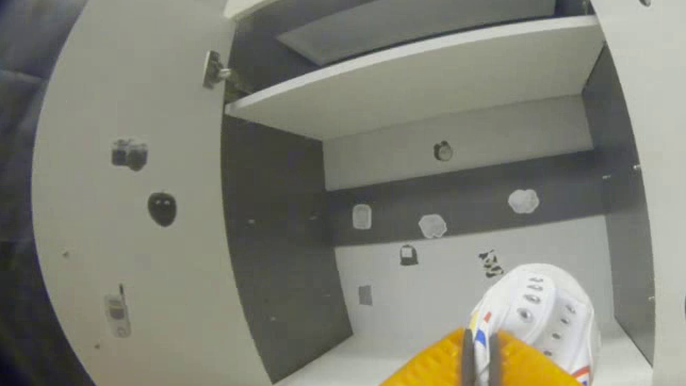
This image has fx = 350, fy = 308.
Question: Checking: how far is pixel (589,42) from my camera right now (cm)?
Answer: ~26.7 cm

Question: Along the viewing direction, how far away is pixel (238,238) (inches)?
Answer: ~18.1 in

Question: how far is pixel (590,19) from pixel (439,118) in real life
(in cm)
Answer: ~34.4 cm

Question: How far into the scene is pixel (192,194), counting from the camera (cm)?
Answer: ~39.6 cm

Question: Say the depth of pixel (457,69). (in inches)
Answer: ~14.8 in

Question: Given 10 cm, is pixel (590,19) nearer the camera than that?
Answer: No

